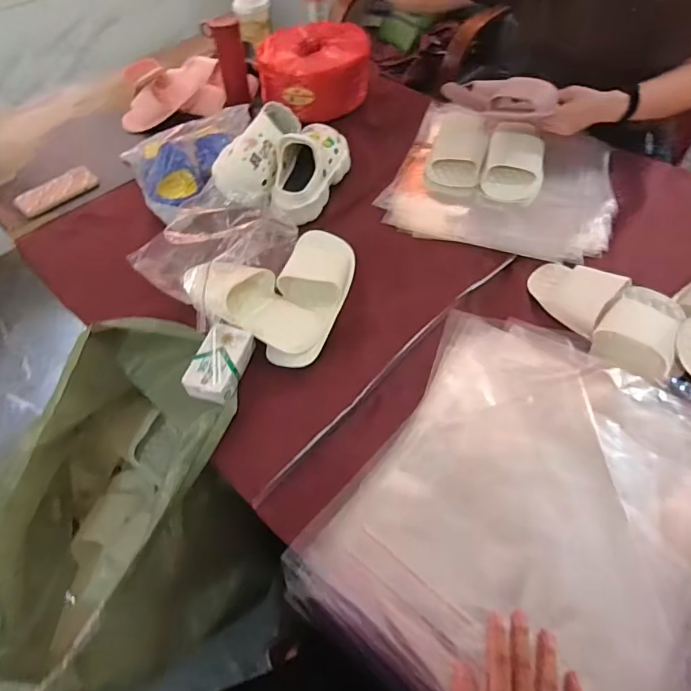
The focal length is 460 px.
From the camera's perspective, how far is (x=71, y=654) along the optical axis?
50.5cm

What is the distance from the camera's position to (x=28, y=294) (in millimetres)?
1528

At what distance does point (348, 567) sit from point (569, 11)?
1.063m

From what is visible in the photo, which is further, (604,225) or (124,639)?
(604,225)

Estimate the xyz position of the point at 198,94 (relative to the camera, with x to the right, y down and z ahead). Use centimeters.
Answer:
(-36.6, -62.4, 106.4)

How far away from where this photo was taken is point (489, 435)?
0.597 meters

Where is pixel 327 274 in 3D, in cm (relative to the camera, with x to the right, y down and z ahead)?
(-3.1, -11.9, 73.7)

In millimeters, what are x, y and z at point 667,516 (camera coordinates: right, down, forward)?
(336, 177, 535)

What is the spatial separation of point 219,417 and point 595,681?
1.576ft

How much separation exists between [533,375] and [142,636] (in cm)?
59.4

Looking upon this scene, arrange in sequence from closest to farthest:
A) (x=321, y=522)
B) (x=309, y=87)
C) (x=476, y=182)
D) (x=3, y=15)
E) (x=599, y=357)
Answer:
(x=321, y=522) < (x=599, y=357) < (x=476, y=182) < (x=309, y=87) < (x=3, y=15)

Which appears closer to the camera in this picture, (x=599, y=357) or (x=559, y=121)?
(x=599, y=357)

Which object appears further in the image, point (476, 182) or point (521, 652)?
point (476, 182)

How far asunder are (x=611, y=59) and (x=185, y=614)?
119.5cm

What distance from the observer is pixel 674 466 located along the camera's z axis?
567 mm

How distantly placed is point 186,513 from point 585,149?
3.200 feet

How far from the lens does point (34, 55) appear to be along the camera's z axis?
52.81 inches

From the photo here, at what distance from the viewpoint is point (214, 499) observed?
66.8 centimetres

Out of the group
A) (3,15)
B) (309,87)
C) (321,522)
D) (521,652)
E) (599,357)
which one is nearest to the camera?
(521,652)

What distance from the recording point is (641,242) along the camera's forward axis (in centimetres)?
89.4

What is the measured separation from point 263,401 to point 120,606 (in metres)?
0.287

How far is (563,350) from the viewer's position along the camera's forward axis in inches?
26.44

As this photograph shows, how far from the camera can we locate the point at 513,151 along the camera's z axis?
85.6cm
